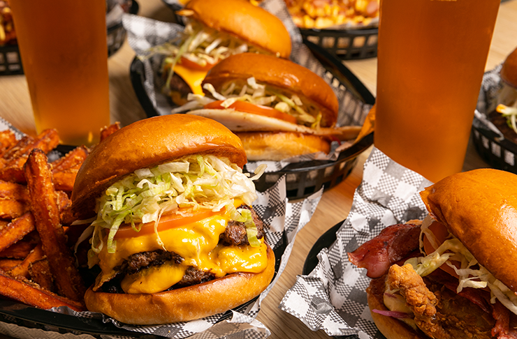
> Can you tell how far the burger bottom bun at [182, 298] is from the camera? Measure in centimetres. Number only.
40.8
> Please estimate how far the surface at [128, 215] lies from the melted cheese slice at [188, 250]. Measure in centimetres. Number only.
3.9
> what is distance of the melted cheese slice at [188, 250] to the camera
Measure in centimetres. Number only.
41.5
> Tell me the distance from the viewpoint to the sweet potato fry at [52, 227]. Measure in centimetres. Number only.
44.3
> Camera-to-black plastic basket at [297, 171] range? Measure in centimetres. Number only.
53.2
